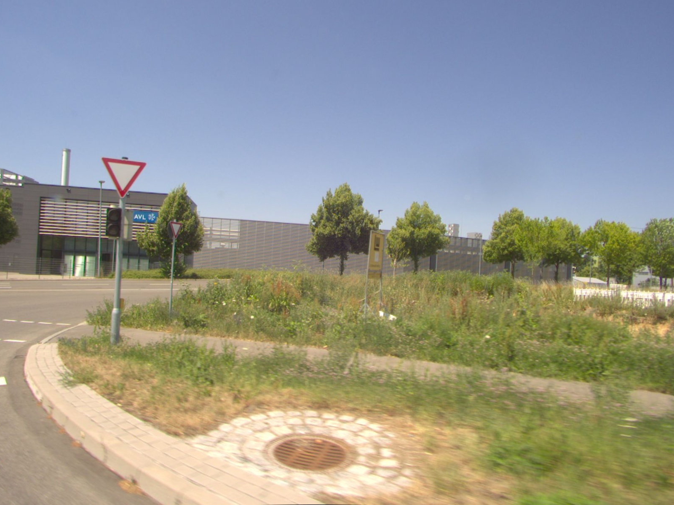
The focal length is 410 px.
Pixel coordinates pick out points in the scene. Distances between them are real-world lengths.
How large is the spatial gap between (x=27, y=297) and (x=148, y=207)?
40124 millimetres

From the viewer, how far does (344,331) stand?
11.4 metres

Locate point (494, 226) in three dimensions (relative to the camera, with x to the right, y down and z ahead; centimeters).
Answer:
(2162, -339, 5842)

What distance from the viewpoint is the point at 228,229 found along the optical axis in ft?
194

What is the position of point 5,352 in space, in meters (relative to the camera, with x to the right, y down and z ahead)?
(-6.09, 1.76, 7.21)

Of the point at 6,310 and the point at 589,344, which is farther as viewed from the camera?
the point at 6,310

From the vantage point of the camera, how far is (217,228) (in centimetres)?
5865

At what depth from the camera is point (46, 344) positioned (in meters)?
7.86

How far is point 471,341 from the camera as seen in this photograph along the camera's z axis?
9.85 meters

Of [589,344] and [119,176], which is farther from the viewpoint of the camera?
[589,344]

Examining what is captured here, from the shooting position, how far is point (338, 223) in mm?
44187

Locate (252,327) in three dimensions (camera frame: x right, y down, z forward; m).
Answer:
(-2.43, 2.07, 11.76)

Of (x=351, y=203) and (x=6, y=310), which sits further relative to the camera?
(x=351, y=203)

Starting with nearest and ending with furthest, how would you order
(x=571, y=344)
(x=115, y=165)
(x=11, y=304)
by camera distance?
(x=115, y=165) < (x=571, y=344) < (x=11, y=304)

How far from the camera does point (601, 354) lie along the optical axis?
364 inches

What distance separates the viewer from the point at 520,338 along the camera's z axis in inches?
399

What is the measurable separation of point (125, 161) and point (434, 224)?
44.8 metres

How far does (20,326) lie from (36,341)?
11.2ft

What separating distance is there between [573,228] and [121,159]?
64.3m

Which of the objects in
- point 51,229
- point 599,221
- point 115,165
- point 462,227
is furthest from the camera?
point 462,227

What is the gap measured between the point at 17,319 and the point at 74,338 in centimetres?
650

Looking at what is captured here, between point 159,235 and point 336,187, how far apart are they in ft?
64.4

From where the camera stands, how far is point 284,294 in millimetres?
13517
